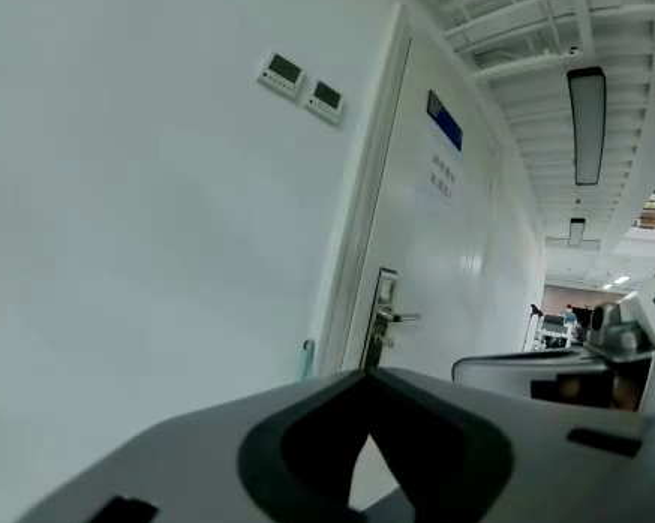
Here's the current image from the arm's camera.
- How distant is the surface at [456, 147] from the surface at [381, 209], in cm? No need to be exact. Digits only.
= 56
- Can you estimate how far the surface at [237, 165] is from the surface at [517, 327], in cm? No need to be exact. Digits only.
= 314
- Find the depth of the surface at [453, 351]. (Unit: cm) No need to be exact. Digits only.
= 97
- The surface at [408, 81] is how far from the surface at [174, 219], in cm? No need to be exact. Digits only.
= 77
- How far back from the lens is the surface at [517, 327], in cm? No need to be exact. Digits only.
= 210
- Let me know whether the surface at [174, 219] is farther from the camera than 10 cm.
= Yep.
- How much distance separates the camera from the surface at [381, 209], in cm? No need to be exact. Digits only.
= 58
